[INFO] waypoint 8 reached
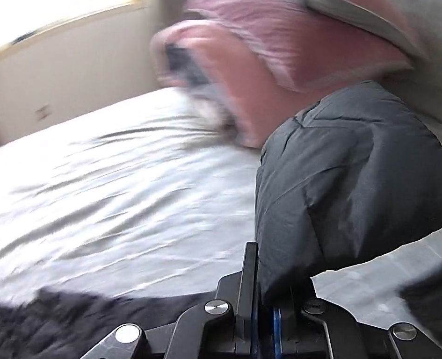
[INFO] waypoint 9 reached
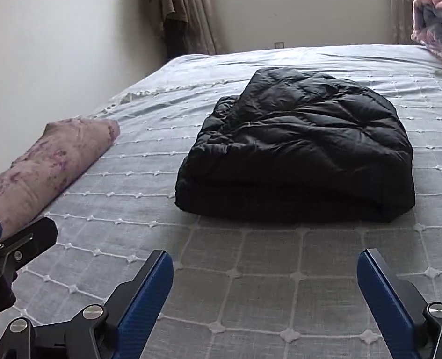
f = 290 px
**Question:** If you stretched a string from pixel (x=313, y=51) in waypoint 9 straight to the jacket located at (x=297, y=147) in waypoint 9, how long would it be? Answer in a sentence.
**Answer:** The direct distance between pixel (x=313, y=51) in waypoint 9 and the jacket located at (x=297, y=147) in waypoint 9 works out to 44.3 in.

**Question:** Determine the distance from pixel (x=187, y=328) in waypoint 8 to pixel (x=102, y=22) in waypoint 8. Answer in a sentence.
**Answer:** The actual distance between pixel (x=187, y=328) in waypoint 8 and pixel (x=102, y=22) in waypoint 8 is close to 90.3 in.

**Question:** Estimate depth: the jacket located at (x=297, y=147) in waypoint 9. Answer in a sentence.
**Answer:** The range from the camera to the jacket located at (x=297, y=147) in waypoint 9 is 13.1 in.

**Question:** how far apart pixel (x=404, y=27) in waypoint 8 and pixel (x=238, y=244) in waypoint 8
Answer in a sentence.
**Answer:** Taking depth into account, pixel (x=404, y=27) in waypoint 8 and pixel (x=238, y=244) in waypoint 8 are 29.8 in apart.

